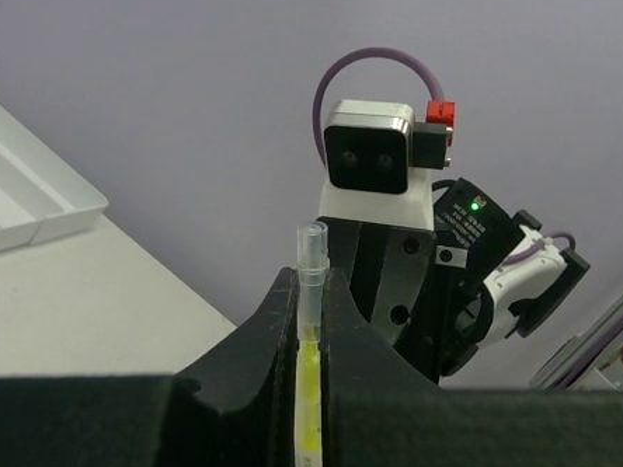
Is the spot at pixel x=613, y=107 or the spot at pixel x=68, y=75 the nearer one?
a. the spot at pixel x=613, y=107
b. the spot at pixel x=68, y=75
a
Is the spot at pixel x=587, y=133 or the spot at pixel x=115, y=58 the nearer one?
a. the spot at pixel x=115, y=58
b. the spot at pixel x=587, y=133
b
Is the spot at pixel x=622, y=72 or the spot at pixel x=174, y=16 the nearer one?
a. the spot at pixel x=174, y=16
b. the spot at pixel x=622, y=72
b
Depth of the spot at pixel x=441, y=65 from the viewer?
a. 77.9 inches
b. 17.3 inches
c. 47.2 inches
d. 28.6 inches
d
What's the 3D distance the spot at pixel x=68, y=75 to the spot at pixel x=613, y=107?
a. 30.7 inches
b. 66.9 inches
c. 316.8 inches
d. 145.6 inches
a
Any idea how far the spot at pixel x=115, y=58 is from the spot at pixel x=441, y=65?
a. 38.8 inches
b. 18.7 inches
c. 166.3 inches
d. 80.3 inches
b
